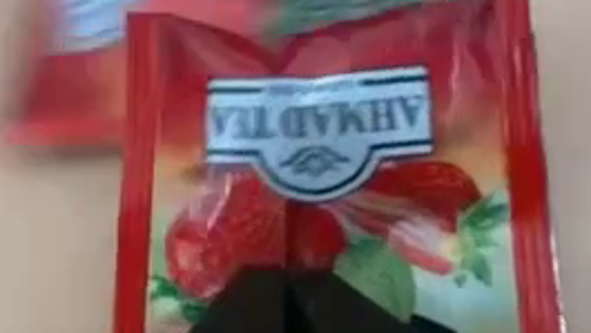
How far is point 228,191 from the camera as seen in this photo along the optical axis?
107 millimetres

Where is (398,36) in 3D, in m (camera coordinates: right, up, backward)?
(0.015, 0.020, -0.111)

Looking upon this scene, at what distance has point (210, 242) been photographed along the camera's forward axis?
0.345ft

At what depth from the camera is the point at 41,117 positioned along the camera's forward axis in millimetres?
120

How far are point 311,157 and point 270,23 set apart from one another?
2.7cm

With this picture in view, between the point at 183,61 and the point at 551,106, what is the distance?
0.055 metres

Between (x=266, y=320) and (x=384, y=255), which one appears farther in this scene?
(x=384, y=255)

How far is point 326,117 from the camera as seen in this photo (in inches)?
4.27

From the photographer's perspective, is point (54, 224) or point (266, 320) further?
point (54, 224)

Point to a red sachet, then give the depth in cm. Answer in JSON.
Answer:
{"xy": [331, 208], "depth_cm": 10.5}

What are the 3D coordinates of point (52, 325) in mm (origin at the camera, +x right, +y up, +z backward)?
(-38, -25, -109)

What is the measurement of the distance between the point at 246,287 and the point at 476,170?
0.037 m

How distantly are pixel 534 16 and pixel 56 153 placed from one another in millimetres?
79

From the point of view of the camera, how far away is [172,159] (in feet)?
0.358

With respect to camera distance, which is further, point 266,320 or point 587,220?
point 587,220

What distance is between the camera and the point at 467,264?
10.1 cm

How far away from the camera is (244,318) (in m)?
0.081

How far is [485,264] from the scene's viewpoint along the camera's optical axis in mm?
101
